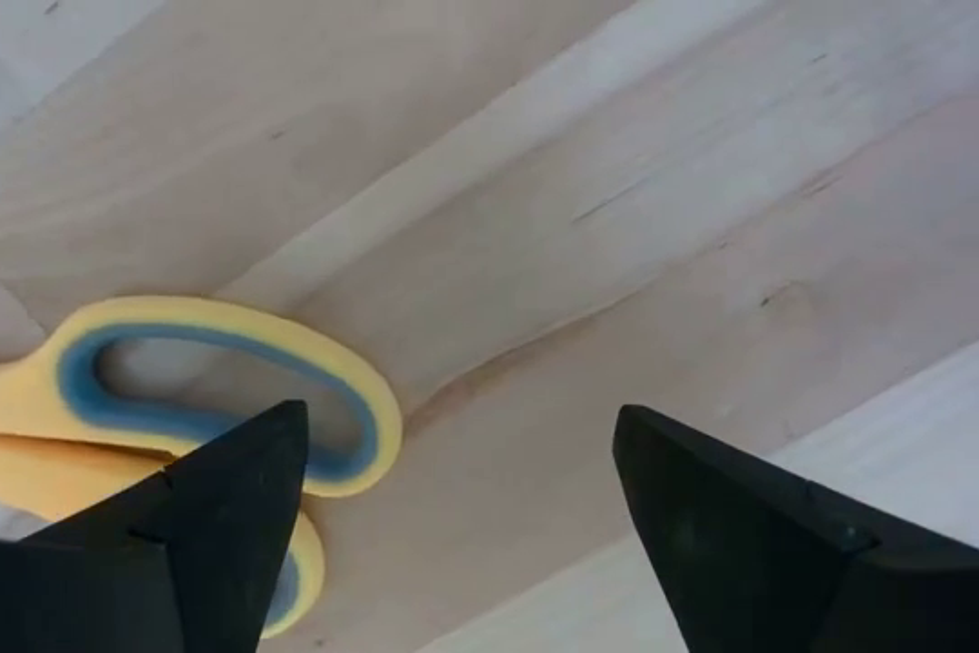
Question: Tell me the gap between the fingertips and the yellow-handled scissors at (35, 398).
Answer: 8.5 cm

